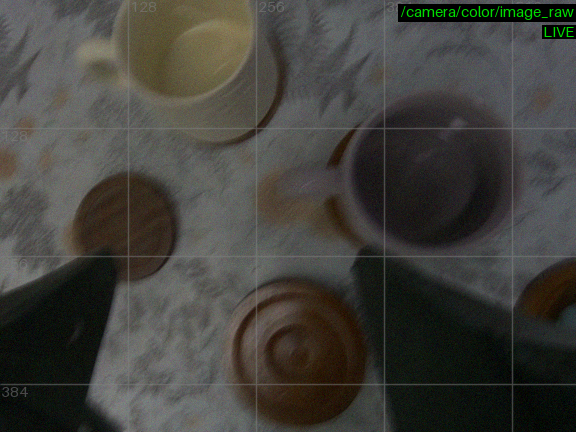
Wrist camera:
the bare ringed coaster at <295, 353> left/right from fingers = 4.5 centimeters to the right
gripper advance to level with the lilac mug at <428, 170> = 13.0 centimeters
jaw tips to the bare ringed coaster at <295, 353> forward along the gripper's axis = 3.6 centimeters
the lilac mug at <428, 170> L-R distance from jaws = 13.8 centimeters to the right
